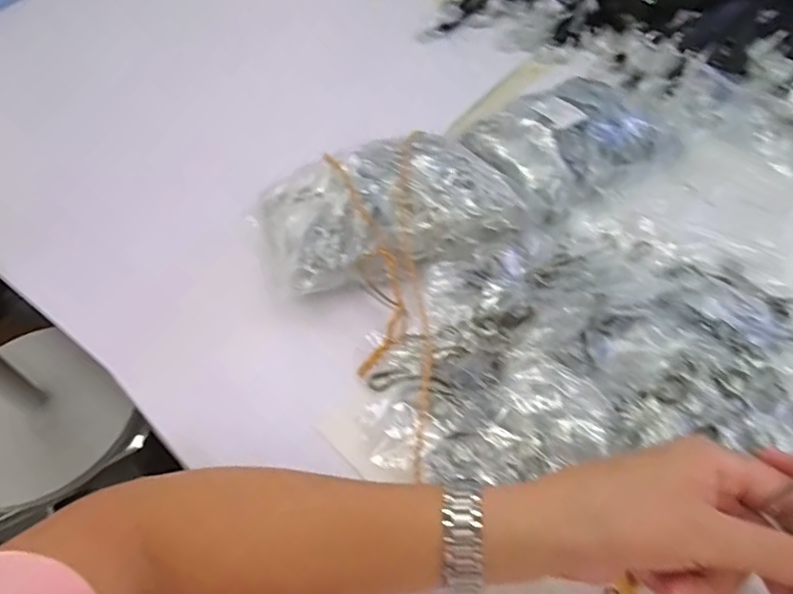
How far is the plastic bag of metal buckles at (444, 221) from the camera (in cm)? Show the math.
Opposite edges: (267, 265), (507, 178)
Real span: about 24.7 cm
Span in the image = sqrt((507 - 267)^2 + (265 - 178)^2) = 255 px
Focal length: about 540 px
Depth = focal length * real span / span in the image = 540 * 24.7 / 255 = 52.3 cm
